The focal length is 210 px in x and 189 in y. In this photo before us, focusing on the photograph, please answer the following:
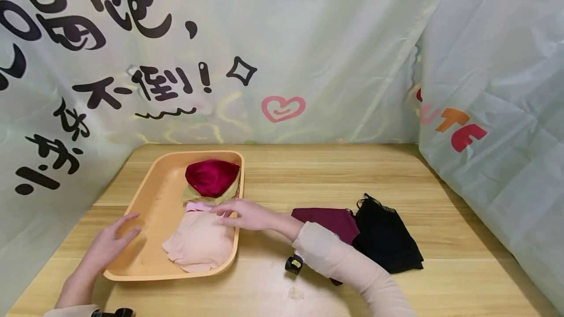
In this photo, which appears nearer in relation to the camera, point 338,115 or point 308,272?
point 308,272

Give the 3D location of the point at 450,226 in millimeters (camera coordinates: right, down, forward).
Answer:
(409, 180, 491)

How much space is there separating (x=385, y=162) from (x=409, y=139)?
0.134 meters

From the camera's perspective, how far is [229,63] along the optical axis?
0.456 metres

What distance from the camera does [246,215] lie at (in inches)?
14.83

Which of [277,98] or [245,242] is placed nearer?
[245,242]

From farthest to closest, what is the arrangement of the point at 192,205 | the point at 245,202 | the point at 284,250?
1. the point at 192,205
2. the point at 284,250
3. the point at 245,202

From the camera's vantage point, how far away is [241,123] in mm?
631

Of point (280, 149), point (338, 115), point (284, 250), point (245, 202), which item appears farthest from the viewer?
point (280, 149)

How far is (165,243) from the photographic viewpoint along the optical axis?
45.2 cm

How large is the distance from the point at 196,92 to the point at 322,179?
42.7 cm

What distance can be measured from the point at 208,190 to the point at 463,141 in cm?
64.0

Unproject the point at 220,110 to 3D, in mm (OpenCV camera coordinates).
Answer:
(-164, -150, 583)

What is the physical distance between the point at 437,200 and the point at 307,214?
1.174 ft

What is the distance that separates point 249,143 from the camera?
0.732 meters

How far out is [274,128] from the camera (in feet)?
2.144

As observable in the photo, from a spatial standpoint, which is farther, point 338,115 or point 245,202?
point 338,115

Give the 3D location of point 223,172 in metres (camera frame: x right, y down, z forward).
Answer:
(-0.141, 0.041, 0.531)

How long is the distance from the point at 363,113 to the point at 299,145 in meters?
0.231

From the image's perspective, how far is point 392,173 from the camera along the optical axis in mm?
616

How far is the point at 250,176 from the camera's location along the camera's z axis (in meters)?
0.611

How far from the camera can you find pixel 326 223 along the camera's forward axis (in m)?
0.466

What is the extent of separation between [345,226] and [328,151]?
30.7cm
